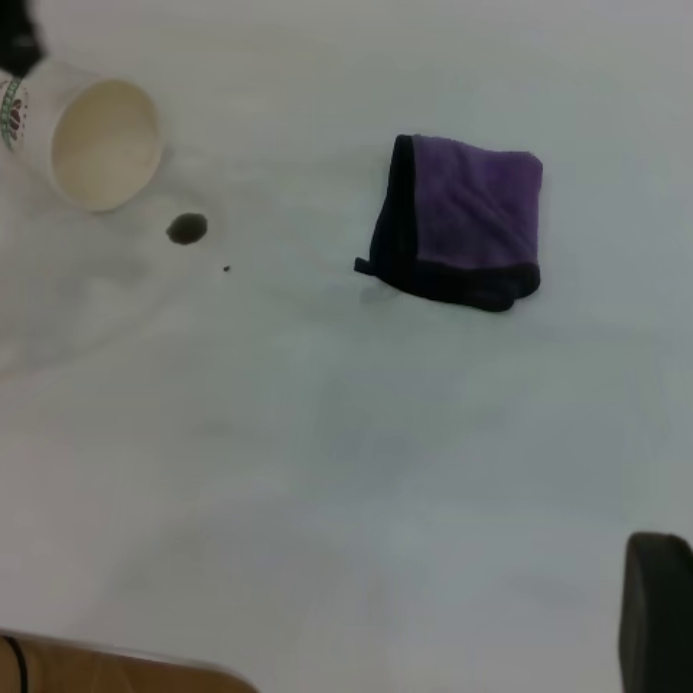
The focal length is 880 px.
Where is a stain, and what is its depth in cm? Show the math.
Position in the image: (188, 227)
Edge pixels: (168, 228), (207, 228)
Size in the image = 207 − 168 = 39 px
True size ≈ 2.6 cm
Distance from the camera = focal length × true size ÷ size in the image = 880 × 2.6 ÷ 39 = 58.7 cm
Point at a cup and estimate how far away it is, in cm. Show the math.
Position in the image: (83, 129)
Edge pixels: (48, 182), (82, 70)
Size in the image = √((82 − 48)² + (182 − 70)²) = 117 px
True size ≈ 7.3 cm
Distance from the camera = focal length × true size ÷ size in the image = 880 × 7.3 ÷ 117 = 54.9 cm
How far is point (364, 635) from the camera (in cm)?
45.9
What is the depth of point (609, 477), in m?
0.505
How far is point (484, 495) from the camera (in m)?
0.498
